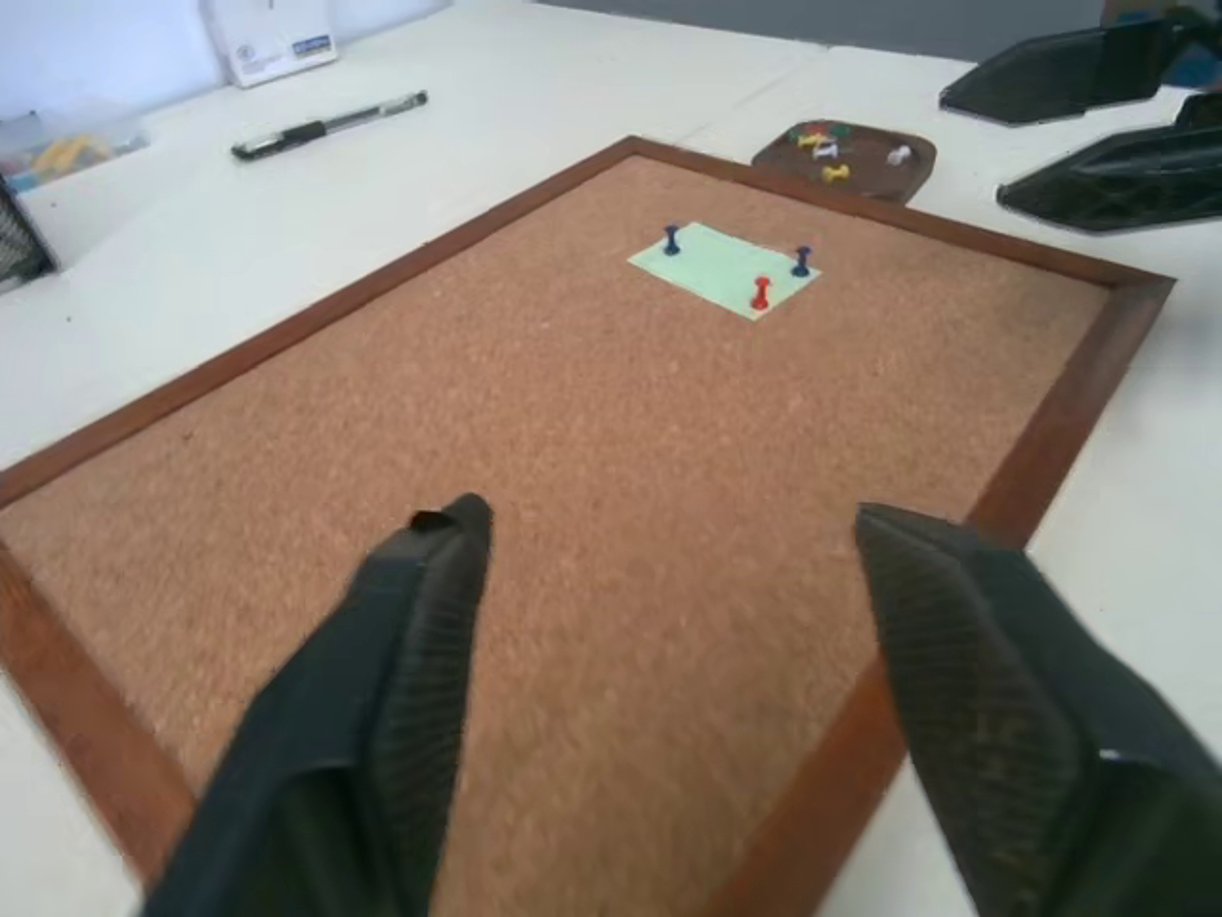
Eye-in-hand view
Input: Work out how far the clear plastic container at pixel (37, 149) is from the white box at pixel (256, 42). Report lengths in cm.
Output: approx. 19.5cm
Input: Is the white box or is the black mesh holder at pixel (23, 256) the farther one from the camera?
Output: the white box
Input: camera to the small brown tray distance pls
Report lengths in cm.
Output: approx. 42.6cm
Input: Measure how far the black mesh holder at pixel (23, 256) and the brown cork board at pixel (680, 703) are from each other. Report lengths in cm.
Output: approx. 41.9cm
